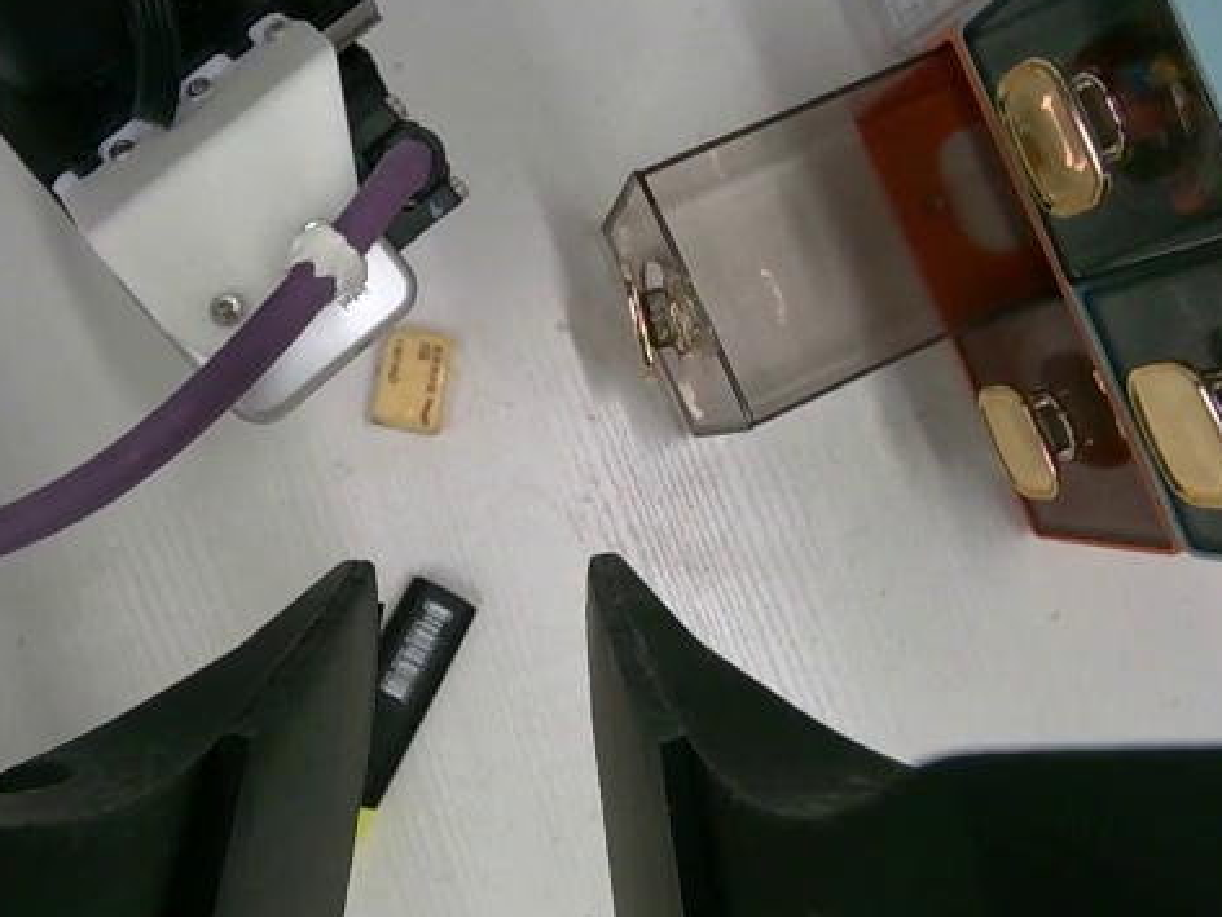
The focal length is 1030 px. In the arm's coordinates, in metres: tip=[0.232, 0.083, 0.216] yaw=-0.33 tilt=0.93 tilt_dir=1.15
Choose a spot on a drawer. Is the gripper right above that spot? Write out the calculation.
Drawer: at (1218, 363)
Spot straight below the gripper: (440, 539)
Offset right in the image ≈ 0.184 m
Offset up in the image ≈ 0.042 m
Image right, in the arm's axes = (cos(yaw), sin(yaw)) = (cos(-0.33), sin(-0.33)) = (0.946, -0.324)
Image up, in the arm's axes = (-sin(yaw), cos(yaw)) = (0.324, 0.946)
Move = offset right × image right + offset up × image up = 0.184 × (0.946, -0.324) + 0.042 × (0.324, 0.946) = (0.188, -0.020) m
Goal = tip + move = (0.232, 0.083) + (0.188, -0.020) = (0.420, 0.063) m
Distance to move = √(0.188² + (-0.020)²) = 0.189 m
Lined up (within 0.02 m)? 0.189 ≥ 0.02, so no
